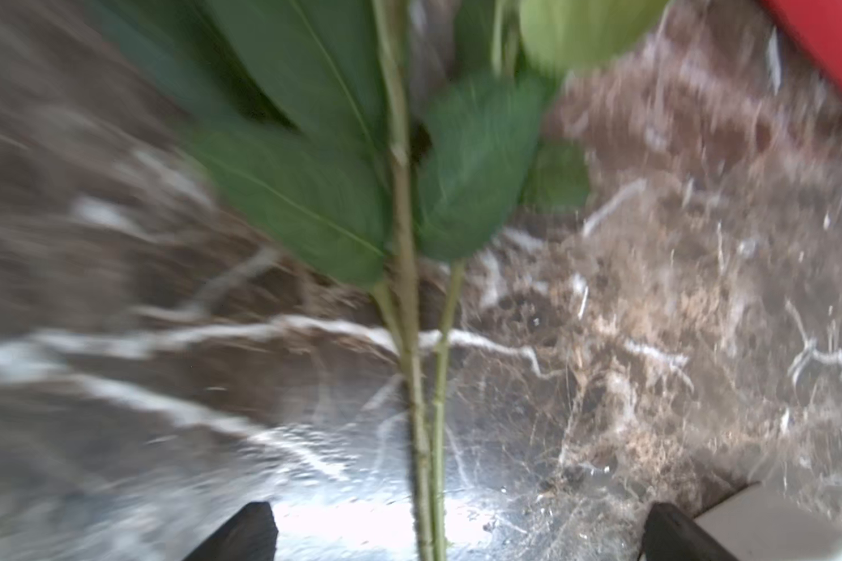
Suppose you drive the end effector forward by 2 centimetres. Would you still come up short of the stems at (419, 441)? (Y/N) Y.
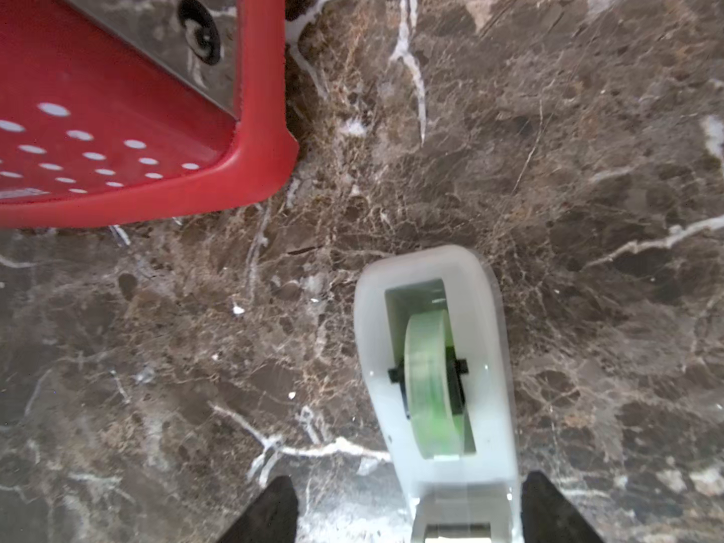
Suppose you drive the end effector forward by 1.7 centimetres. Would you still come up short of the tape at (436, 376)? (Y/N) Y.
